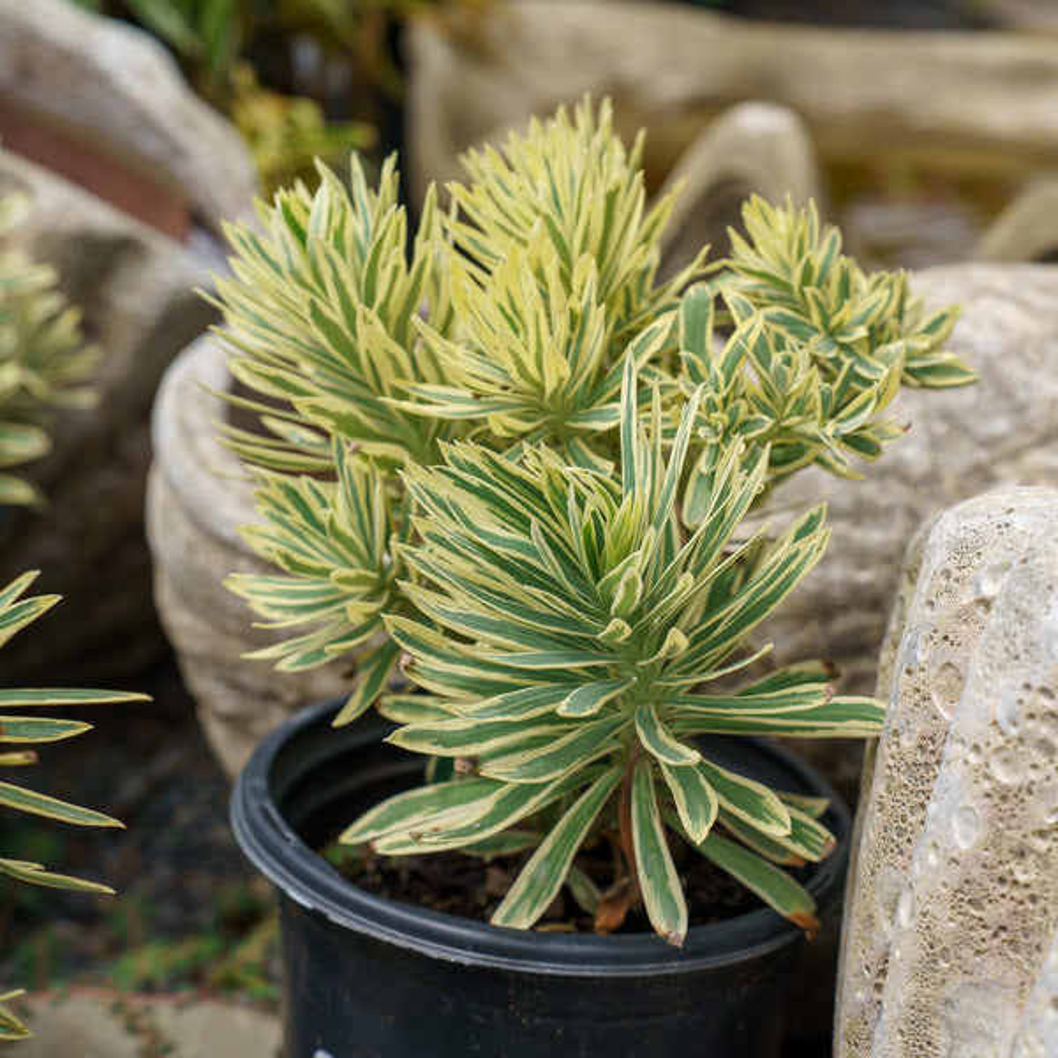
Q1. Compare the depth of the pot rim and the stone planter seen at (207, 558); which is closer to the camera?
A1. The pot rim.

Q2. How far into the scene is the potted plant seen at (549, 582), counting from the camera, in millimeters?
A2. 503 mm.

Q3. Give the depth of pixel (759, 722) relative to the camera. I need it in millimeters.
A3. 525 mm.

Q4. Which is nearer in depth, pixel (233, 508) or pixel (972, 886)?
A4. Pixel (972, 886).

Q5. How far does the camera sit from the leaf rosette seen at (602, 667), in millimeters?
A5. 515 mm.

Q6. dist the stone planter seen at (207, 558) to the leaf rosette seen at (602, 667), in millimeters?
A6. 267 mm.

Q7. What depth would a depth sensor at the camera report for pixel (905, 697), in millimeters?
A7. 497 mm.

